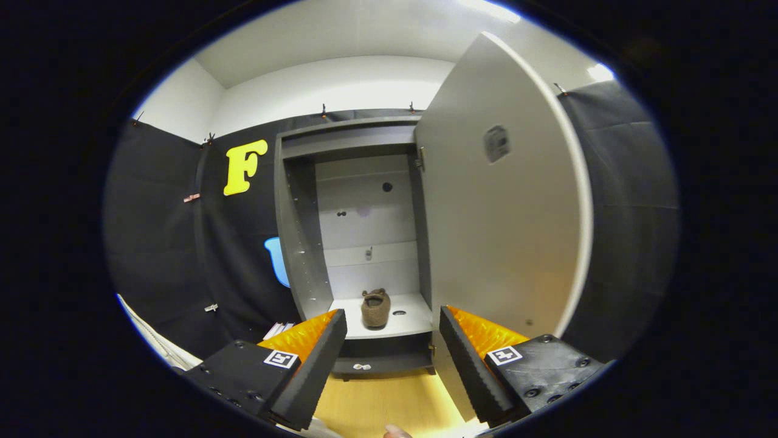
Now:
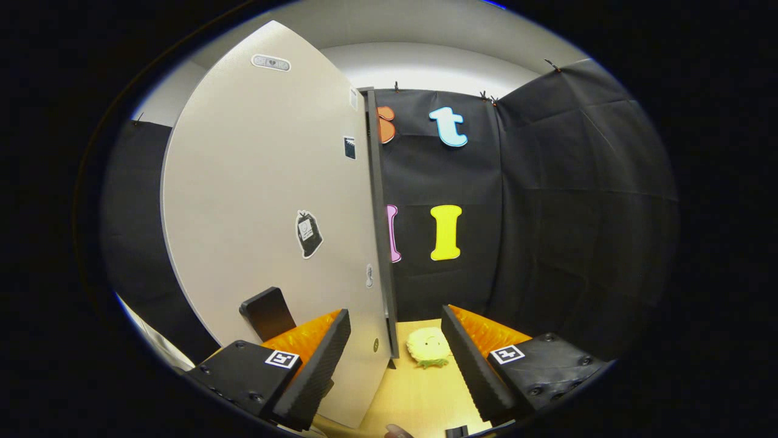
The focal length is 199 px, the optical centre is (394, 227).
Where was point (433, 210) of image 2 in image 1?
hidden
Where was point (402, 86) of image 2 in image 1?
[416, 107]
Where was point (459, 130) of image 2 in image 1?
hidden
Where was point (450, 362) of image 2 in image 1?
hidden
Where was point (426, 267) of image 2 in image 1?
hidden
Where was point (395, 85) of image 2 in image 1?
[410, 105]
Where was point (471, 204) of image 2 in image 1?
hidden
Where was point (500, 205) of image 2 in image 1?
hidden
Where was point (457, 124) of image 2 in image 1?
hidden
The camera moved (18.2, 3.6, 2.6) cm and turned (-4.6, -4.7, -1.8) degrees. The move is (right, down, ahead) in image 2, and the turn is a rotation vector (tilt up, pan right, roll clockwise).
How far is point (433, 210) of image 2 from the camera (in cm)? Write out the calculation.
Match in image 1: hidden, so can't triangulate
Depth by eye ≈ 90.9 cm
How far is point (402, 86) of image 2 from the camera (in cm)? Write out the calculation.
Match in image 1: (416, 107)
Lens distortion: too large to triangulate
Depth by eye ≈ 81.9 cm
